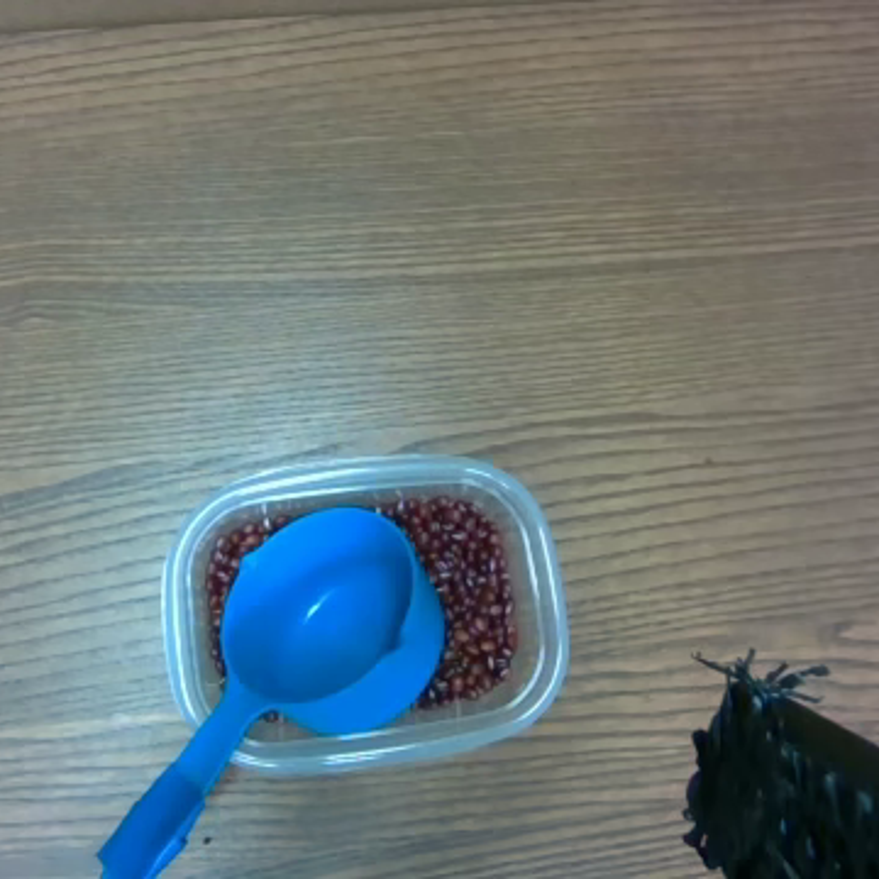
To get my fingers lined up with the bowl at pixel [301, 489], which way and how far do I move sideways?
left: 13mm

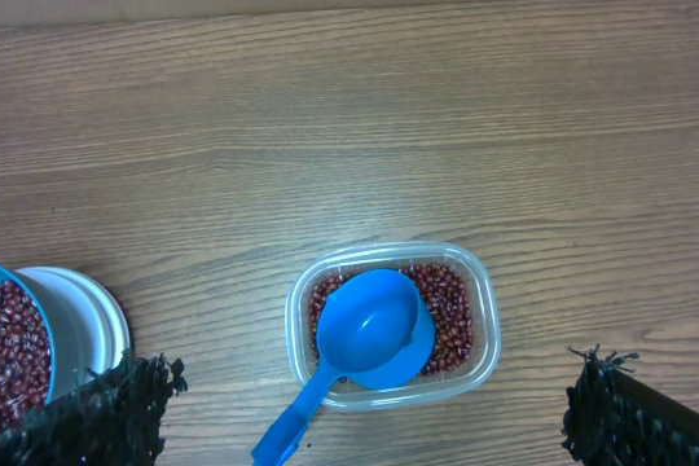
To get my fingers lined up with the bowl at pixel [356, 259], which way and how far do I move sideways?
left: 15mm

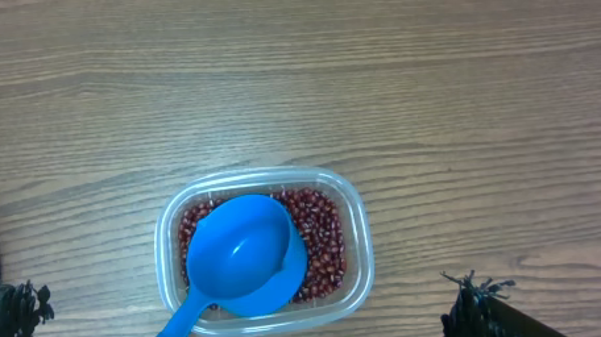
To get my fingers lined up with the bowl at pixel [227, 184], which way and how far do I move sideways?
left: 15mm

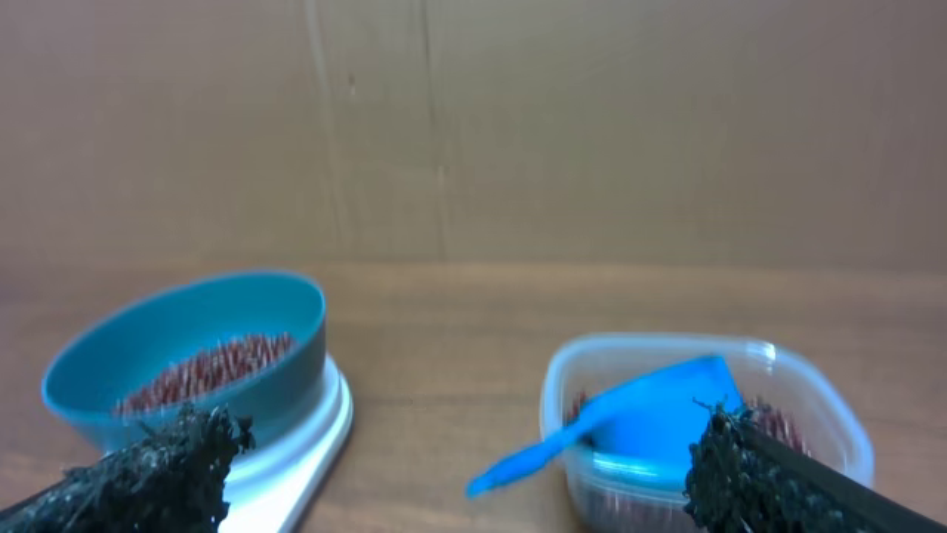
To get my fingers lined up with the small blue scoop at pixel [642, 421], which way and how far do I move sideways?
right: 85mm

